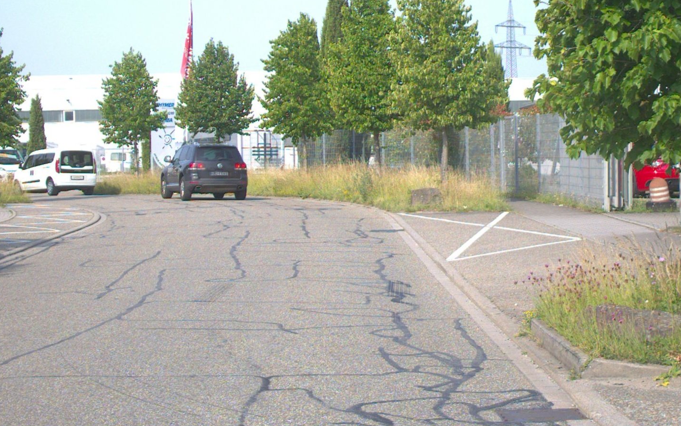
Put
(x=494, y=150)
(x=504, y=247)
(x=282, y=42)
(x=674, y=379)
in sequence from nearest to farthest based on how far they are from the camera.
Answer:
(x=674, y=379) → (x=504, y=247) → (x=494, y=150) → (x=282, y=42)

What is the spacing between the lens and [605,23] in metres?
12.8

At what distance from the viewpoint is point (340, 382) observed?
36.9ft

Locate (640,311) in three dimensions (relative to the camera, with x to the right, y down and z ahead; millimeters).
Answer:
(2243, 731, 12205)

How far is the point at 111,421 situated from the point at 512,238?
16991 mm

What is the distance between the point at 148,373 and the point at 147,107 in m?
54.9

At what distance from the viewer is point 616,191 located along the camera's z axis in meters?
32.8

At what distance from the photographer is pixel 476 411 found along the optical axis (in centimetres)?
1000

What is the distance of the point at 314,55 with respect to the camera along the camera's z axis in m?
52.7

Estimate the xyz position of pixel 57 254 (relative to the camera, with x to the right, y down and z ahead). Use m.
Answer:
(-4.43, 0.65, 25.60)

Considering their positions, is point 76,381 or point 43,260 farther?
point 43,260

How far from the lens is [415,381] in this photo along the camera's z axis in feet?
37.4

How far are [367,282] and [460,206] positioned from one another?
16715 mm

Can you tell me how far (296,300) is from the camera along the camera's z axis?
1725 centimetres

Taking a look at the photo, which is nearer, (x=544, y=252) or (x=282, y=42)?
(x=544, y=252)

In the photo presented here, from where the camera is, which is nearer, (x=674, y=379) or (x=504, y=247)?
(x=674, y=379)

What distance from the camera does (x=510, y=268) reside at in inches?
820

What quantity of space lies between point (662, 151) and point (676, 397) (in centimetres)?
236

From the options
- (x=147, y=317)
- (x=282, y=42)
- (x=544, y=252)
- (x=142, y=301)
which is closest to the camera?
(x=147, y=317)

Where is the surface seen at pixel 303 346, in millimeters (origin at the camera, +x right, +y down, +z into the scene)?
(-302, 1084, 13379)

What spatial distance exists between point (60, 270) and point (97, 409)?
40.8 ft

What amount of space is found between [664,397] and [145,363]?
13.3 feet

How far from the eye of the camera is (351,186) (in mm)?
46314
